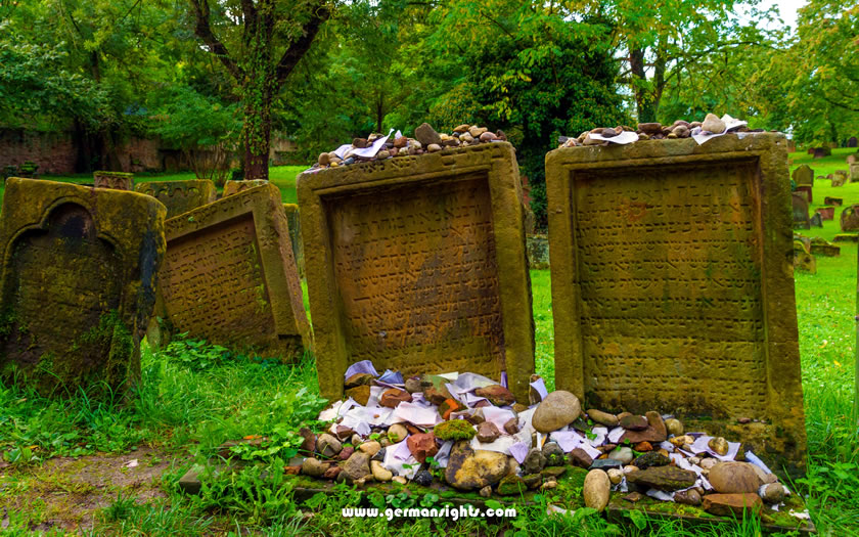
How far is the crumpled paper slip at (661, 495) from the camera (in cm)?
263.3
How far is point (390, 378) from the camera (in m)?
3.725
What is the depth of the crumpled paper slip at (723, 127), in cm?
309.6
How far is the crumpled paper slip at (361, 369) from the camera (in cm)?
378.5
